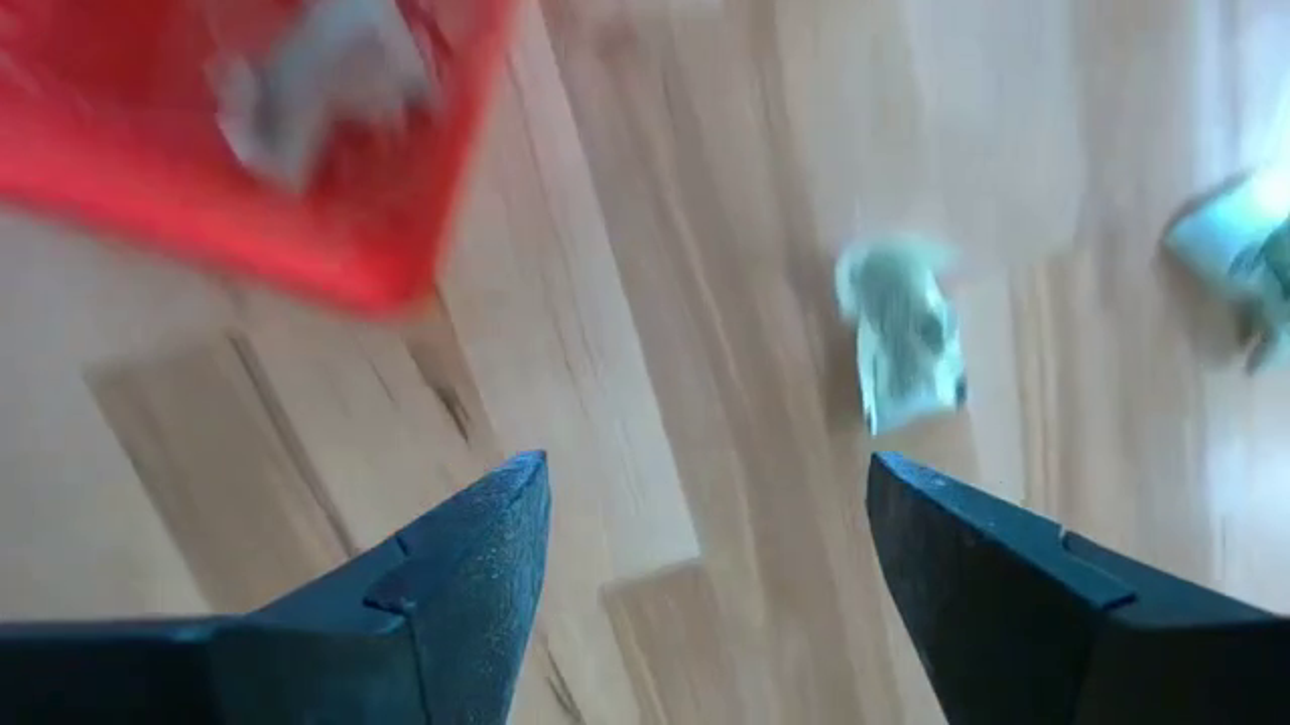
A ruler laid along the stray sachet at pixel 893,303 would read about 5.1 cm.
